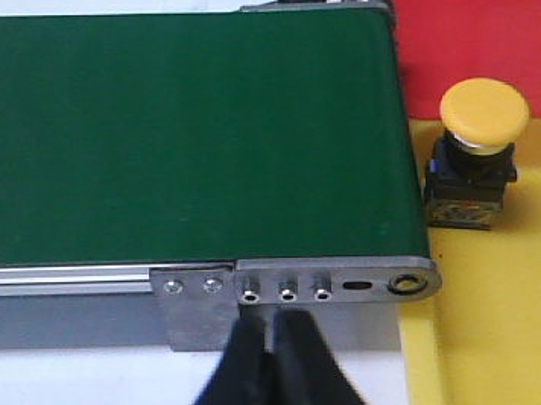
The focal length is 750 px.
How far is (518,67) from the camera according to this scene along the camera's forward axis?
0.448 metres

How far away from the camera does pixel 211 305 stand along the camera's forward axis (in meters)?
0.310

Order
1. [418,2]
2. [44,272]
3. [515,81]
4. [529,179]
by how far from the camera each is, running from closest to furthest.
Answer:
[44,272] → [529,179] → [515,81] → [418,2]

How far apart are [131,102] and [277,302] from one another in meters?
0.116

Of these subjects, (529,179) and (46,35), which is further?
(529,179)

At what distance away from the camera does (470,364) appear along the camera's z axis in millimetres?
336

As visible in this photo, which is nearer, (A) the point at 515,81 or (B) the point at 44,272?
(B) the point at 44,272

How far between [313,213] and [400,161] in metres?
0.046

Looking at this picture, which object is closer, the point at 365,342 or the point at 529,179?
the point at 365,342

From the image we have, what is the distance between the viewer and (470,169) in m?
0.344

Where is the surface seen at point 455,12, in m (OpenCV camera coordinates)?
(0.119, -0.123, 0.479)

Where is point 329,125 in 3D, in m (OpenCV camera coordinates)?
(0.026, -0.035, 0.332)

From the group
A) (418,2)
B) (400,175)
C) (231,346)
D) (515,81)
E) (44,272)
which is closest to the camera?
(231,346)

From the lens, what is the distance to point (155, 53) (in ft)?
1.186

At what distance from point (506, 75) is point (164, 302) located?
257 mm

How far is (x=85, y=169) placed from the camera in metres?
0.321

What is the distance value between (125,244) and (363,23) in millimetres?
165

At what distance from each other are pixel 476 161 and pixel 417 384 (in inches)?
4.02

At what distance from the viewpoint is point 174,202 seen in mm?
309

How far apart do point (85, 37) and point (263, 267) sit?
16.1cm

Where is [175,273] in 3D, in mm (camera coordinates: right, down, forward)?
(-37, 28, 293)

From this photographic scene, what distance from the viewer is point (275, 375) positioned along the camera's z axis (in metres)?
0.094

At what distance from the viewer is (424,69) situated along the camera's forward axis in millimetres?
448
